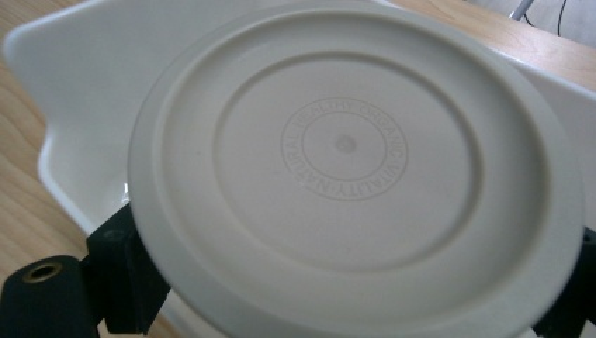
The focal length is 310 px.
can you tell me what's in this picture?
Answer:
a pale round dish with a ring of lettering stamped in its middle is in front of a white container on a light wood surface, with black gripper parts at the edges.
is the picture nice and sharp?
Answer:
not really, it's a bit soft and grainy.
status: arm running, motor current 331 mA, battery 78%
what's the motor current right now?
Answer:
the motor current is 331 mA.
How far is it from the white rectangular bin at (78, 85) over to the spot at (100, 206), in inches?
Answer:
2.5 inches
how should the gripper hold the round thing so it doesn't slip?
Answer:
grip it firmly but gently by the rim and keep it steady while moving.
The spot at (76, 237) vs the white rectangular bin at (78, 85), which is nearer the lens?
Answer:
The white rectangular bin at (78, 85)
What's the camera depth reading for the spot at (100, 206), in inches?
Answer:
6.2 inches
Tell me if the spot at (101, 104) is nearer to the camera than 7 inches. (yes/no)
Answer:
Yes
